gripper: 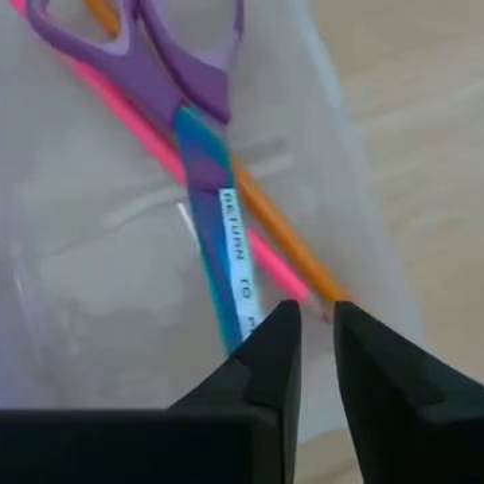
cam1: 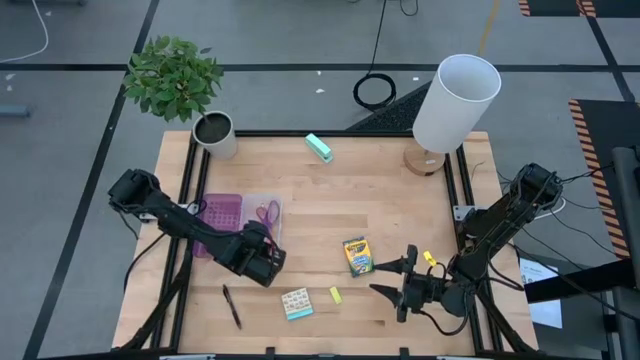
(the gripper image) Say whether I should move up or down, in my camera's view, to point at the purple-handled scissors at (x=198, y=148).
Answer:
up
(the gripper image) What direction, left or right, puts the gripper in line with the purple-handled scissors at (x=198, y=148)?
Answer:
left
